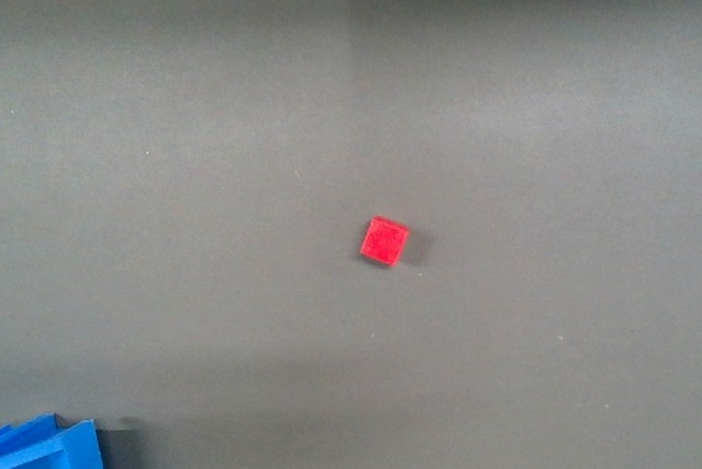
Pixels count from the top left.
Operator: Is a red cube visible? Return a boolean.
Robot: true
